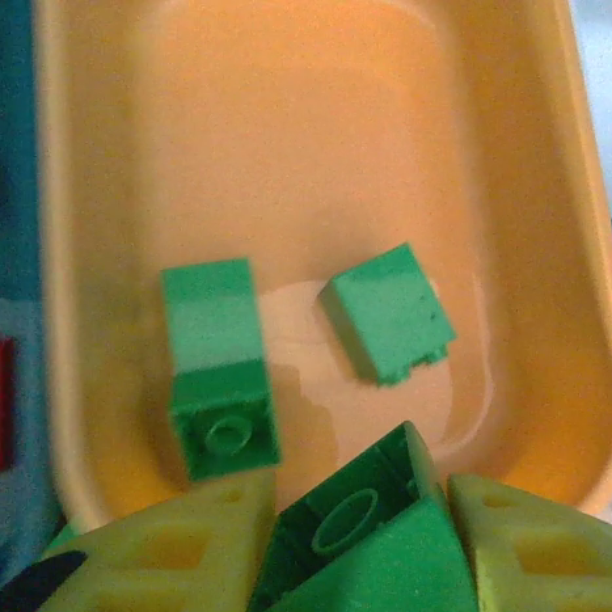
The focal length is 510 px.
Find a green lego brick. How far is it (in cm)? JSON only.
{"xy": [384, 308], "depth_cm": 17.7}
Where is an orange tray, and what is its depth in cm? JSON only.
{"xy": [302, 136], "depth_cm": 21.5}
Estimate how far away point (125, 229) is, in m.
0.174
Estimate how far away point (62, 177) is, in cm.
13.1
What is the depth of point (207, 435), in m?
0.164
